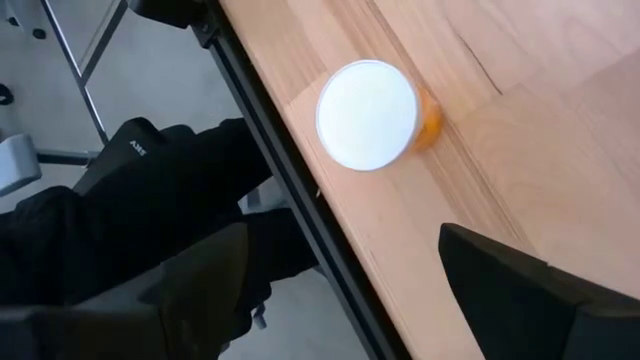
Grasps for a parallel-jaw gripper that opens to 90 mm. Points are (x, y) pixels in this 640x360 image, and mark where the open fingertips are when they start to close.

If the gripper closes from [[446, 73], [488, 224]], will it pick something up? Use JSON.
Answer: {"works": false, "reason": "slips"}

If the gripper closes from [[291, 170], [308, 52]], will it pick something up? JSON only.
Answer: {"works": false, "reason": "misses"}

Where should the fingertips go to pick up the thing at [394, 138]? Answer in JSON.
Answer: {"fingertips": [[380, 183], [395, 46]]}

